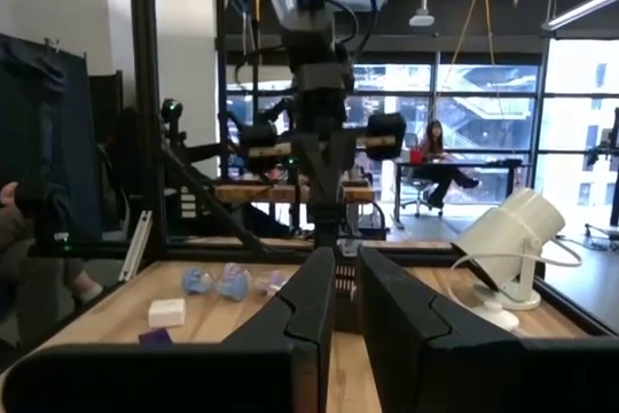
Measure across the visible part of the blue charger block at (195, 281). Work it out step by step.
True size ≈ 4.7 cm
Edges: (183, 281), (212, 281)
Size in pixels = 212 − 183 = 29 px
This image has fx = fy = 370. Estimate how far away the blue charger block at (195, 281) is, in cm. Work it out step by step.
Depth = focal length × true size / size in pixels = 370 × 4.7 / 29 = 60.0 cm
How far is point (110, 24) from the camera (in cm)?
359.1
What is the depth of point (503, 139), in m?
4.433
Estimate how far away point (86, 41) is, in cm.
350.1
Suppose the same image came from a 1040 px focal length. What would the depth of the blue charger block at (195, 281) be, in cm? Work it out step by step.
Depth = focal length × true size / size in pixels = 1040 × 4.7 / 29 = 168.6 cm
